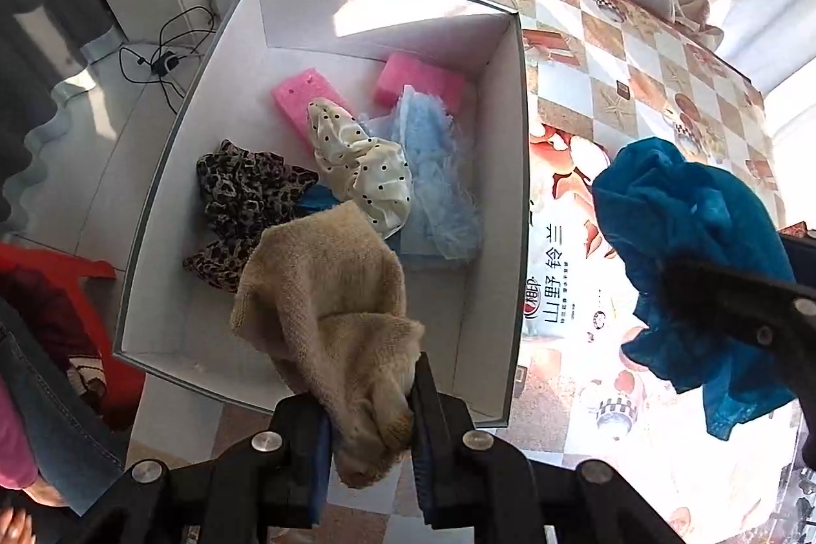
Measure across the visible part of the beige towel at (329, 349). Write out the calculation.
True size ≈ 4.1 cm
Edges: (285, 382), (406, 294)
Size in pixels = √((406 − 285)² + (382 − 294)²) = 150 px
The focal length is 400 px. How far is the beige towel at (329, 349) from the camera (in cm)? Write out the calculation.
Depth = focal length × true size ÷ size in pixels = 400 × 4.1 ÷ 150 = 10.9 cm
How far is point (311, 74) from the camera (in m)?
0.29
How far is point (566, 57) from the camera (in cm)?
35.6
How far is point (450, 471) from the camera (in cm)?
7.2
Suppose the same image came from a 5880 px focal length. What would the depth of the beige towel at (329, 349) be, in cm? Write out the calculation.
Depth = focal length × true size ÷ size in pixels = 5880 × 4.1 ÷ 150 = 160.7 cm
